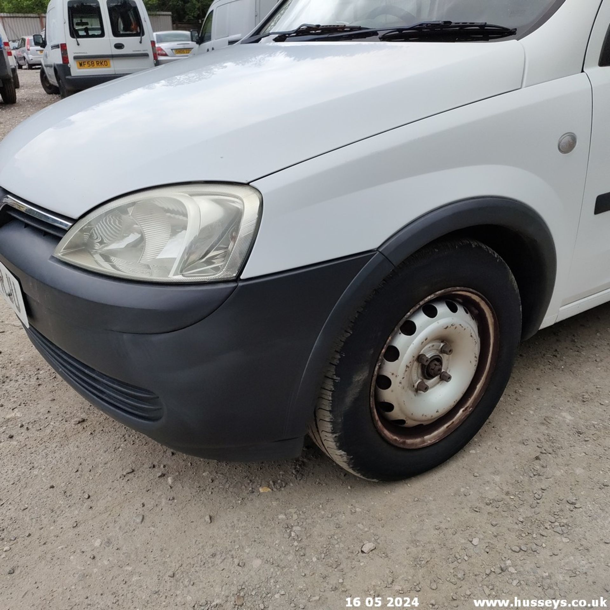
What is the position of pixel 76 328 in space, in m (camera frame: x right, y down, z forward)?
(-0.58, 0.06, 1.47)

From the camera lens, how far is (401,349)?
164 cm

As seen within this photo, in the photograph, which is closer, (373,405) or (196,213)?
(196,213)

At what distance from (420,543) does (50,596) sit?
1.03 meters

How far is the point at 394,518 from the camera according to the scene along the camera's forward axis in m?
1.76

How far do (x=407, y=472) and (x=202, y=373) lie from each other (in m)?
0.83

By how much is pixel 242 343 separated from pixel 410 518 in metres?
0.84

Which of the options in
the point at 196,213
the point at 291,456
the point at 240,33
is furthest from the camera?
the point at 240,33

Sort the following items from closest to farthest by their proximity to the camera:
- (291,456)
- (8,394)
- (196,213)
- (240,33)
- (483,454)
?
(196,213) < (291,456) < (483,454) < (8,394) < (240,33)

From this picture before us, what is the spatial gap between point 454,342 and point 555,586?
27.9 inches

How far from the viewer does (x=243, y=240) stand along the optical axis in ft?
4.34

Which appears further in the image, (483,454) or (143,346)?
(483,454)

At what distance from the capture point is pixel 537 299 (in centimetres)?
192

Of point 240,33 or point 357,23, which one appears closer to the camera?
point 357,23

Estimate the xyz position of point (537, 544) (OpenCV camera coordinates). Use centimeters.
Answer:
(67, 69, 165)

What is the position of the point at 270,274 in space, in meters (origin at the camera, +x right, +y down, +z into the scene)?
(-0.08, -0.07, 1.33)

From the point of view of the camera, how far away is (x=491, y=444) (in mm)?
2051

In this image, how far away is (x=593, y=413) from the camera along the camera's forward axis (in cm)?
219

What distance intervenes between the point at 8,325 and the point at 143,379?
6.30ft

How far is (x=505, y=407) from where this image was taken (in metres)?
2.23

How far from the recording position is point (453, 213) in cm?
151

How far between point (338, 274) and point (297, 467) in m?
0.87

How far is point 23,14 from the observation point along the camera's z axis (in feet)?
108
